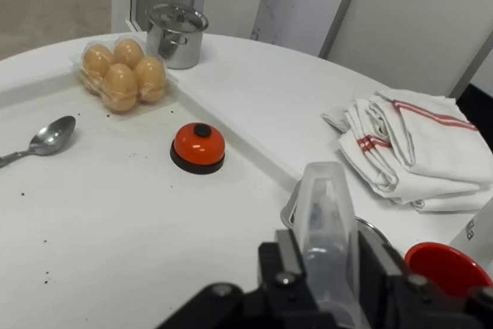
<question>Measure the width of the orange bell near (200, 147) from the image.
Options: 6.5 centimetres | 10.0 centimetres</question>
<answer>6.5 centimetres</answer>
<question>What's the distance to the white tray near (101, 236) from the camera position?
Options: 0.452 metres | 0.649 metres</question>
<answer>0.452 metres</answer>
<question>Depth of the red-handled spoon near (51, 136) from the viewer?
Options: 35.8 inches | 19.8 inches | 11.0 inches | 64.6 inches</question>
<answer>19.8 inches</answer>
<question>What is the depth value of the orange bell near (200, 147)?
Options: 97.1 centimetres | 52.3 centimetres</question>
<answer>52.3 centimetres</answer>
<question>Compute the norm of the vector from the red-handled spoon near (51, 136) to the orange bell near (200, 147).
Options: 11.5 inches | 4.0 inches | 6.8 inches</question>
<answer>6.8 inches</answer>
